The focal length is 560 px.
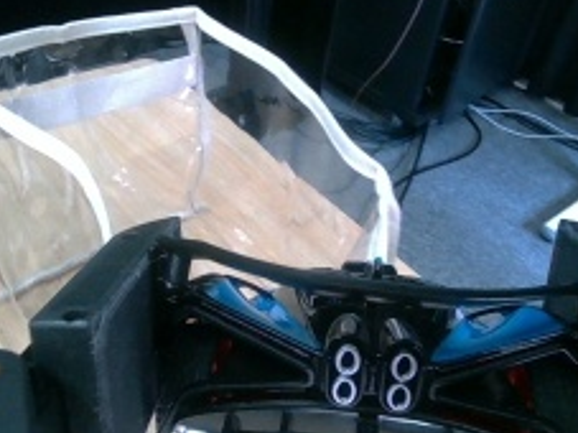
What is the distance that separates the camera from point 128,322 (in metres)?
0.078

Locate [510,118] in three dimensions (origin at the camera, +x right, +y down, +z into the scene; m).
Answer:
(0.779, -0.343, 1.919)

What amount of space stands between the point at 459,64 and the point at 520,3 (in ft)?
0.997

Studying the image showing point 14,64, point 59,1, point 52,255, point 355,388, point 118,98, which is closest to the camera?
point 355,388

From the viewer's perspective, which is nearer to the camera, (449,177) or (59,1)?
(59,1)

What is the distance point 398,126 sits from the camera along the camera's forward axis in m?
1.749

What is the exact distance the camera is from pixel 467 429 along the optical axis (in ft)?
0.262

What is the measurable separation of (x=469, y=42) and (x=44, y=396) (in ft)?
5.585

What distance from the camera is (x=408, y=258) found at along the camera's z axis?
1.347 metres

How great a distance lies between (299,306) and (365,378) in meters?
0.016

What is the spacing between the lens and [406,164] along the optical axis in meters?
1.632

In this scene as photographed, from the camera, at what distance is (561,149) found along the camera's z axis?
1801 mm

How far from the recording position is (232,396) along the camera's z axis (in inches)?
3.32

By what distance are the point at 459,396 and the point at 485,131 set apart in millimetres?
1882

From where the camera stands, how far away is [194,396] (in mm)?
86

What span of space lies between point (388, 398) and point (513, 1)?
71.75 inches

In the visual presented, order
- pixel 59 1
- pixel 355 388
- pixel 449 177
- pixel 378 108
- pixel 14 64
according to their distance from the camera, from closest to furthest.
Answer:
1. pixel 355 388
2. pixel 14 64
3. pixel 59 1
4. pixel 449 177
5. pixel 378 108

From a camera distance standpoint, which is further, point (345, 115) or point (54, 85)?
point (345, 115)

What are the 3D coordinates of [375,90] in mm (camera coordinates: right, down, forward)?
(271, -390, 1718)

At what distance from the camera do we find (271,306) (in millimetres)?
88

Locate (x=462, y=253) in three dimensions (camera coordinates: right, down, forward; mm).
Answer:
(440, 94, 1384)

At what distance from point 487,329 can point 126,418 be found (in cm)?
5.5

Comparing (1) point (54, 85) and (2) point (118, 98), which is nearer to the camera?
(1) point (54, 85)
